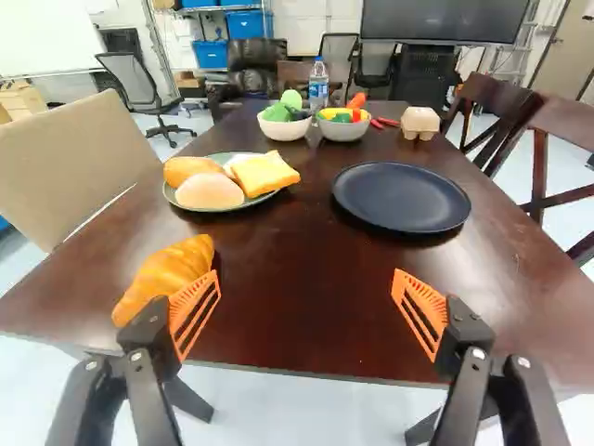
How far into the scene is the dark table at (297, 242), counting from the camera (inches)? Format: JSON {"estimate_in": 13.9}
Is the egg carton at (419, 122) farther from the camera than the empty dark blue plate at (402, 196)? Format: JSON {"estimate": true}
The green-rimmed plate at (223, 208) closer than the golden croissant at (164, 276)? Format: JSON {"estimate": false}
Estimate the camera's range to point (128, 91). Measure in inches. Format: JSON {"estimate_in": 87.2}
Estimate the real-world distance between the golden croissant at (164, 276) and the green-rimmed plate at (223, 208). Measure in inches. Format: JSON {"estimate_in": 6.5}
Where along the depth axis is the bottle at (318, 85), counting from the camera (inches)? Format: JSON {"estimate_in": 27.6}
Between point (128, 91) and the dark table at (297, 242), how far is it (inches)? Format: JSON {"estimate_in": 116.6}
